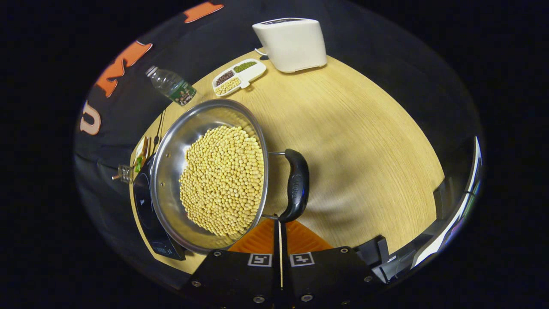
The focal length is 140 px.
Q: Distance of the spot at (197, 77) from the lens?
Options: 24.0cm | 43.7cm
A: 43.7cm
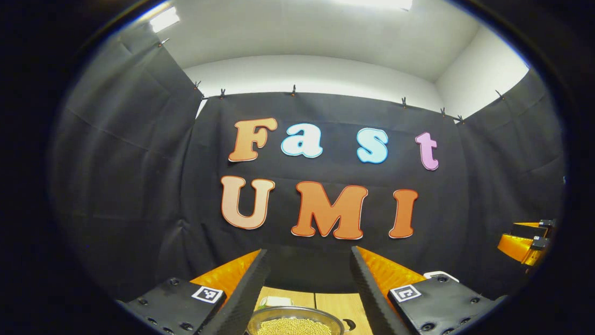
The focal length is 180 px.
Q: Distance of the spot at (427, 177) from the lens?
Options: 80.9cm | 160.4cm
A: 80.9cm
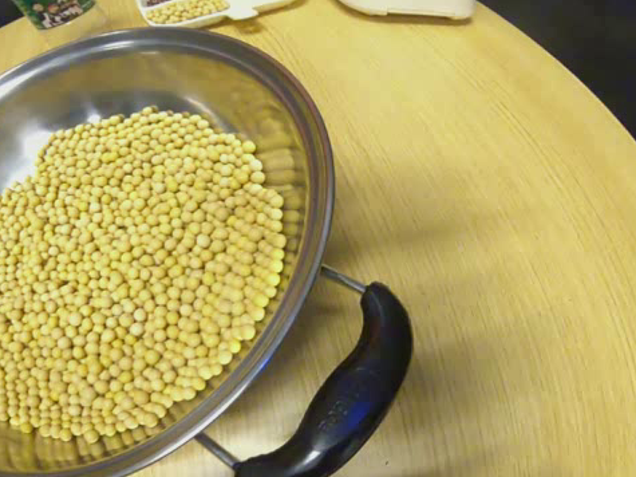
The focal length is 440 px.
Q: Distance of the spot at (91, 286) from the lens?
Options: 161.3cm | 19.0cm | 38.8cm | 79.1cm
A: 19.0cm
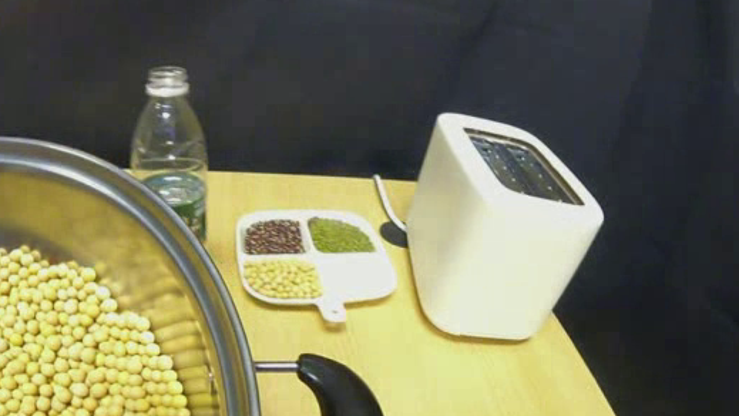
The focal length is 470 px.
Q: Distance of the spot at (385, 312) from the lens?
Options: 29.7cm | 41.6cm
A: 41.6cm
